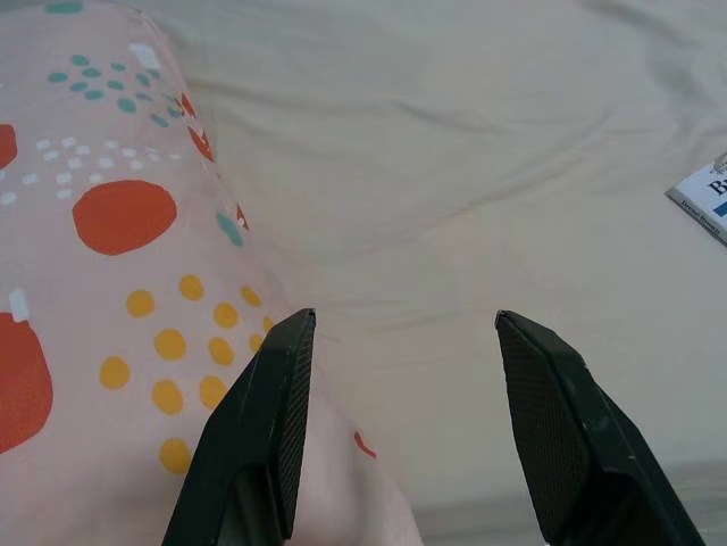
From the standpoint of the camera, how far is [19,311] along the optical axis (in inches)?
8.57

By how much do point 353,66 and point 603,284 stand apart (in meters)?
0.36

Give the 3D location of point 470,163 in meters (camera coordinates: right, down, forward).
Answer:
(0.101, -0.100, 0.435)

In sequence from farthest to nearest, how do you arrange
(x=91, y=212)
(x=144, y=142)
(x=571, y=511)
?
(x=144, y=142) > (x=91, y=212) > (x=571, y=511)

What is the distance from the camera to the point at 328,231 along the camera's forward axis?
0.41 metres

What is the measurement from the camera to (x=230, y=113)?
19.88 inches

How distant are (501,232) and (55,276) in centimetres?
31.8

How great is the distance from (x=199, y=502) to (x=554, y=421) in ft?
0.19

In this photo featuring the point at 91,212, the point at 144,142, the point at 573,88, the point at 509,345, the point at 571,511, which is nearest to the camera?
the point at 571,511

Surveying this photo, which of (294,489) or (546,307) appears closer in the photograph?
(294,489)

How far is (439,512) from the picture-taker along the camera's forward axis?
0.971ft

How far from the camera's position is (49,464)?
0.19m

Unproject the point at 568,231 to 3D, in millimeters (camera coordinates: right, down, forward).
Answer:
(172, -32, 387)

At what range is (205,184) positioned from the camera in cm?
32.7

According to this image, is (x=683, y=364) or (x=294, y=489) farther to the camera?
(x=683, y=364)

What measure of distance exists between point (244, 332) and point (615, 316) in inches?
10.64

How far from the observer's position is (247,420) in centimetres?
7.3

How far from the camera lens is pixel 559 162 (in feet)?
1.40

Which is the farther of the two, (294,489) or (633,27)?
(633,27)

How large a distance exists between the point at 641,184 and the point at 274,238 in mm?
325

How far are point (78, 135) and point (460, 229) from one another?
0.29m

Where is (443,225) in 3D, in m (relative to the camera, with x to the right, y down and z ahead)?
(0.069, -0.038, 0.402)

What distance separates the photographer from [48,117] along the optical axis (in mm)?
302
